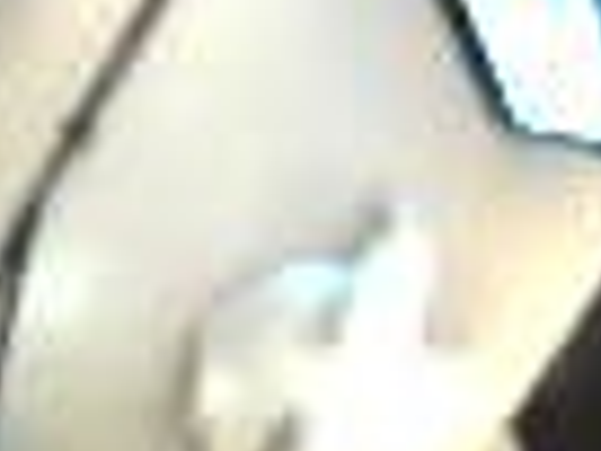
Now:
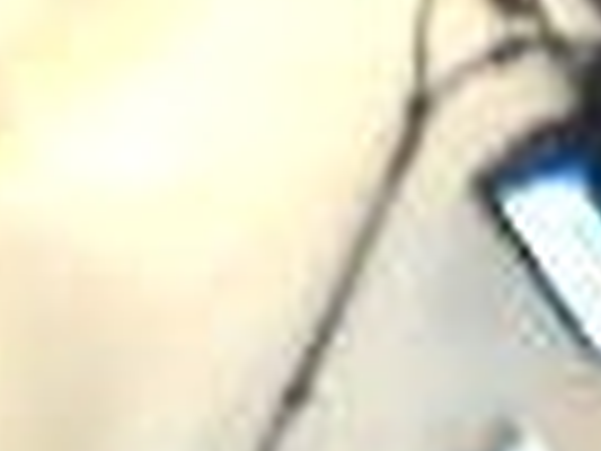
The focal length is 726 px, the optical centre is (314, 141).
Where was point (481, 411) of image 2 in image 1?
[345, 183]
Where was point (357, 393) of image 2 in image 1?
[170, 139]
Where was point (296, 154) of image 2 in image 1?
out of view
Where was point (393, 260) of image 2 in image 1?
out of view
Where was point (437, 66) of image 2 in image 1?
out of view
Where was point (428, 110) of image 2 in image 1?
out of view
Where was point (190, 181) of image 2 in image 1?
out of view
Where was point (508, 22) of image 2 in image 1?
out of view
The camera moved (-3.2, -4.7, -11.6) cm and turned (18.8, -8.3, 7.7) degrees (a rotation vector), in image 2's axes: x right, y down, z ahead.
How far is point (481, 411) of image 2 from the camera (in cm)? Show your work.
Match in image 1: (345, 183)
Lens distortion: too large to triangulate
Estimated depth: about 38.2 cm
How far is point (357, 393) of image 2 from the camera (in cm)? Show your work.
Match in image 1: (170, 139)
Lens distortion: too large to triangulate
Estimated depth: about 36.8 cm
